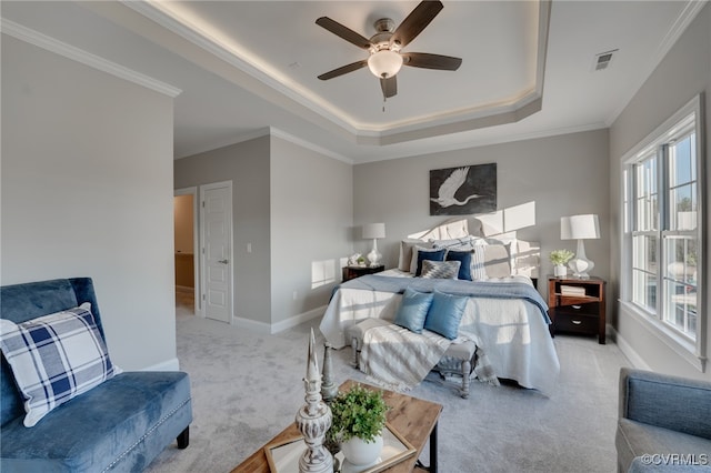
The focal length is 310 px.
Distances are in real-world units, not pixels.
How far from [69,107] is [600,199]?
5553mm

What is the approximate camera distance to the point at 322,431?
1.02 metres

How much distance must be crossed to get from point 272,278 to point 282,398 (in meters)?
1.87

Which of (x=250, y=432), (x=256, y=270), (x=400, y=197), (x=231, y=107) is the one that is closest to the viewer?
(x=250, y=432)

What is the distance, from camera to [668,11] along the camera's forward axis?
6.31ft

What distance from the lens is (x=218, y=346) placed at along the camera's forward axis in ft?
11.6

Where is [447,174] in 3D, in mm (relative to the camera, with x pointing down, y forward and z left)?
(-981, 4887, -1458)

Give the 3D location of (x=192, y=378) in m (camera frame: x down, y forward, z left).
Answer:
(1.27, 2.76, 1.46)

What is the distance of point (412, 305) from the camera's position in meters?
2.74

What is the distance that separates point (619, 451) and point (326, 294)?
160 inches

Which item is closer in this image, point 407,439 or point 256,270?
point 407,439

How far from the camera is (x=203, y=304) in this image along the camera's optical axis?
482cm

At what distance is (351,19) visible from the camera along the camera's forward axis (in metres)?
2.35

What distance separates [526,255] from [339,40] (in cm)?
360

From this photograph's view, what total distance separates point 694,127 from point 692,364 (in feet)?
5.01

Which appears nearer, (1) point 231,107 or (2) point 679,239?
(2) point 679,239

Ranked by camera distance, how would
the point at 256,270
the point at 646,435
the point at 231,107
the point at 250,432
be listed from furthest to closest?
the point at 256,270 → the point at 231,107 → the point at 250,432 → the point at 646,435

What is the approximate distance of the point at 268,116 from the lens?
11.7 feet

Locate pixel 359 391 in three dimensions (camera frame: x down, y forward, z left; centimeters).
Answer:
(60, 120, -2)

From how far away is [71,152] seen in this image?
231cm

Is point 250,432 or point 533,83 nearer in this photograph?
point 250,432

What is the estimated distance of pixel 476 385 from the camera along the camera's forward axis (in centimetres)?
257

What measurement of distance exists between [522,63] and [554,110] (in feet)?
2.87
